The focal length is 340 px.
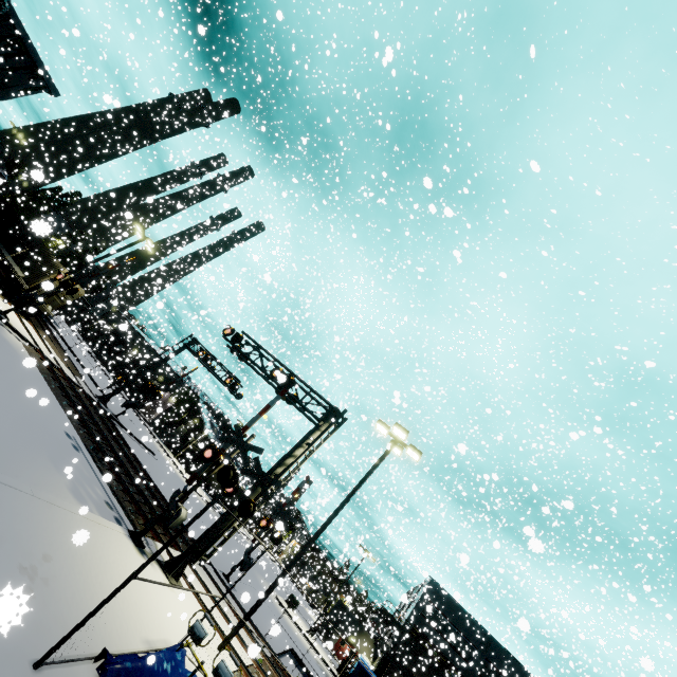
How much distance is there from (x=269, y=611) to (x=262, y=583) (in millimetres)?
13576

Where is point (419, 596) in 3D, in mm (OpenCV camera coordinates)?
(11415, 36335, 47750)

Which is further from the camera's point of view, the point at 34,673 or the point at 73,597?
the point at 73,597

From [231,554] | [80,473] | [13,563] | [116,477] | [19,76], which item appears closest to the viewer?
[13,563]

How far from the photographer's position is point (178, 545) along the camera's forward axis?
617 inches

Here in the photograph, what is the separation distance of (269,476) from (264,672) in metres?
7.19

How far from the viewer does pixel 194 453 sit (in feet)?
188

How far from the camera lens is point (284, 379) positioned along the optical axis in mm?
6488

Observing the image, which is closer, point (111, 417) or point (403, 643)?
point (111, 417)

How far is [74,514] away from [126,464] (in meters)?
12.6

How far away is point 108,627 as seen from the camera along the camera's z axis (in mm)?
6836

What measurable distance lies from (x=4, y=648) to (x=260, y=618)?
67.7 feet

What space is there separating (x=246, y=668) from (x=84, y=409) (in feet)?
55.1

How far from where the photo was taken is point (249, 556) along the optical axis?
20656 millimetres

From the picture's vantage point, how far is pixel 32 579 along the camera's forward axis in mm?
5934

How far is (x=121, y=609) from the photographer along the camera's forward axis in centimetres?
771

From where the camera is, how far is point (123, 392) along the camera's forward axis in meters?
54.3

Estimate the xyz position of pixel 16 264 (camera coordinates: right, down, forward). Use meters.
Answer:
(-24.64, -5.62, 25.89)

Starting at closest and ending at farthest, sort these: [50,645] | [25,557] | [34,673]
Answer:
[34,673]
[50,645]
[25,557]

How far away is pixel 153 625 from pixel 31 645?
4.52 m

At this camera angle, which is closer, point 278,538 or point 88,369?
point 88,369

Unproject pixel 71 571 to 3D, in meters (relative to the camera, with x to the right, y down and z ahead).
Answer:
(-5.61, 4.90, 7.11)

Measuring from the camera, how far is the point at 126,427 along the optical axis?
29188mm
